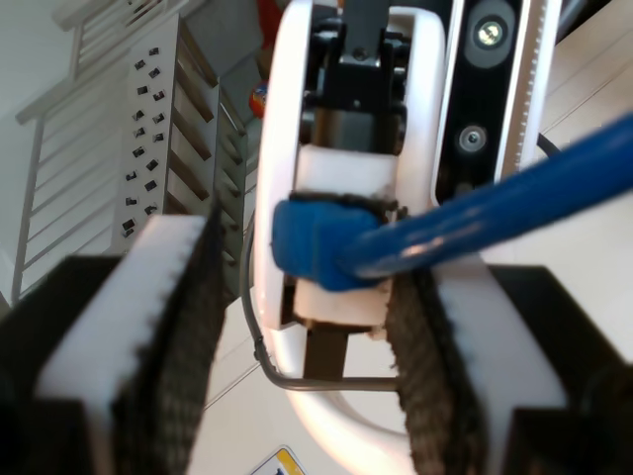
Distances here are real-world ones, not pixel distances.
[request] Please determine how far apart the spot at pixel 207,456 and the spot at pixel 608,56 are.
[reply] About 1.47 m apart.
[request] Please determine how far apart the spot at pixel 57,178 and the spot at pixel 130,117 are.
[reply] About 0.57 m apart.
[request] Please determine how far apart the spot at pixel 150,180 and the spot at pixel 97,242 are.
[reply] About 0.48 m apart.
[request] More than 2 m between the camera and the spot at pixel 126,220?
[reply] Yes
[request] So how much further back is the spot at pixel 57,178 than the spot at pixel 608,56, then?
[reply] My estimate is 2.01 m.
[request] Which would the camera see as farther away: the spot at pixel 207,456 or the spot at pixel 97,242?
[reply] That's the spot at pixel 97,242.
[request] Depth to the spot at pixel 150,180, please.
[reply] The spot at pixel 150,180 sits about 3.65 m away.
